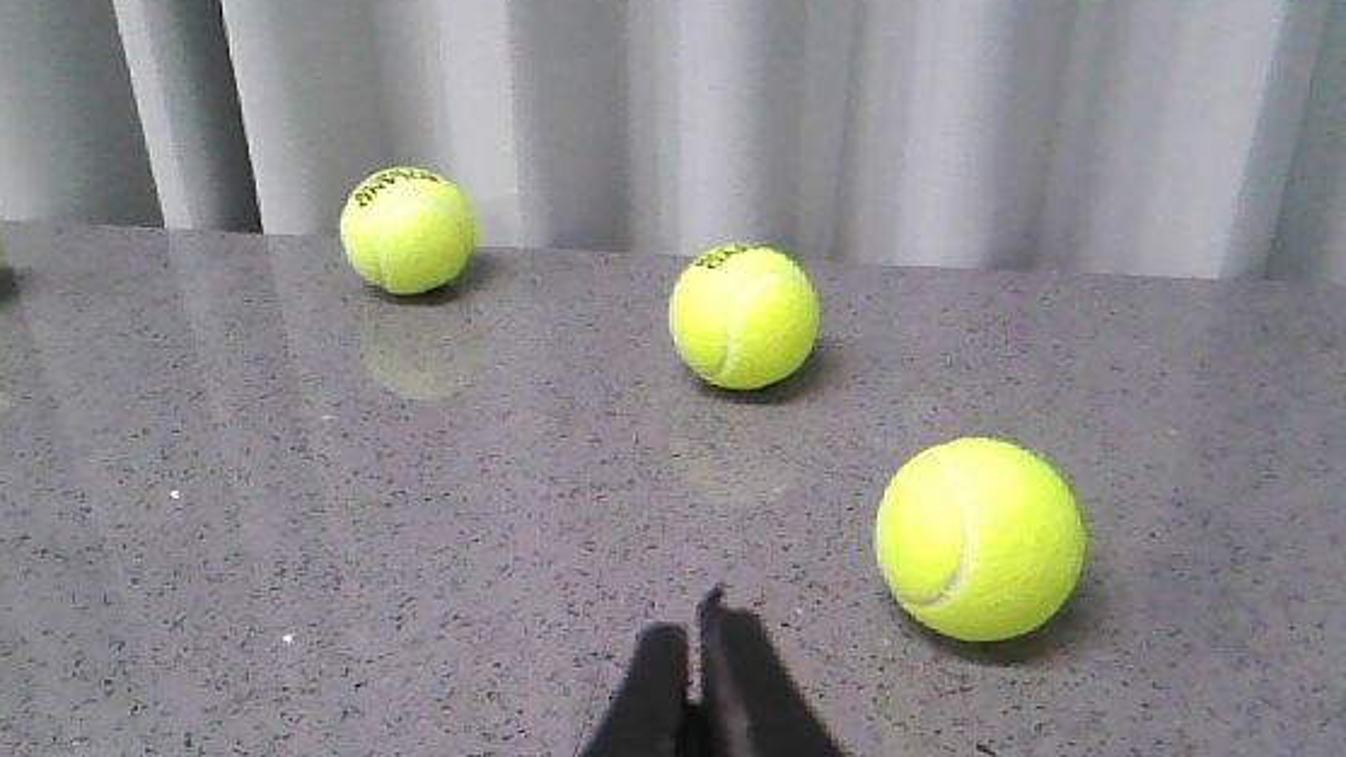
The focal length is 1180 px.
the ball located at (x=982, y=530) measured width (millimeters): 66
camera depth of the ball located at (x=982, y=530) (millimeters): 366
